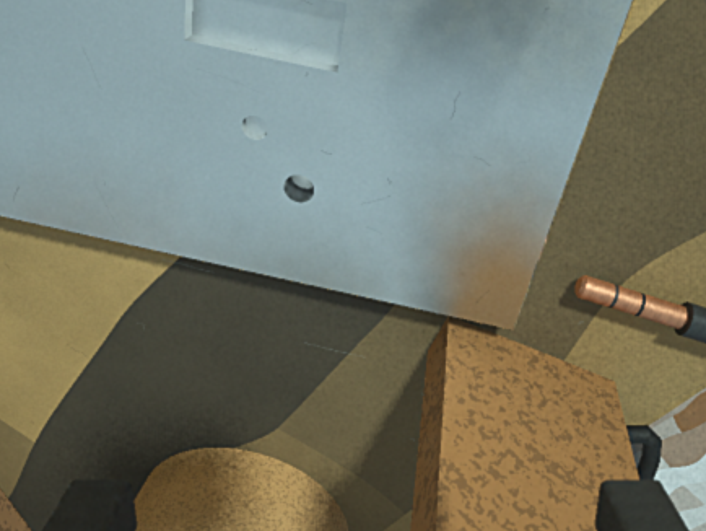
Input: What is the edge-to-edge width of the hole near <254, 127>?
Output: Approximately 0.007 m
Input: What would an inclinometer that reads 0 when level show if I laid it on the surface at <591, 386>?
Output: Approximately 90 deg
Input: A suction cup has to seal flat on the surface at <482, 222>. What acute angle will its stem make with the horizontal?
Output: Approximately 90 deg
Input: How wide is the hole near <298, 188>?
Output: Approximately 0.008 m
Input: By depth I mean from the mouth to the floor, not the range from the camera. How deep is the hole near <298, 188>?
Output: Approximately 0.008 m
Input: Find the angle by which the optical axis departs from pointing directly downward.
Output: Approximately 36 deg
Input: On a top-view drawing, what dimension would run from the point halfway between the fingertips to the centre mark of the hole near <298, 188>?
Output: Approximately 0.035 m
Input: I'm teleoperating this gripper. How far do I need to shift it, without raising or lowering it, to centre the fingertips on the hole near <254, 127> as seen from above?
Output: Approximately 0.042 m
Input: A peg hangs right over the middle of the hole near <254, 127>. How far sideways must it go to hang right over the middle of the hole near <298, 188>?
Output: Approximately 0.019 m
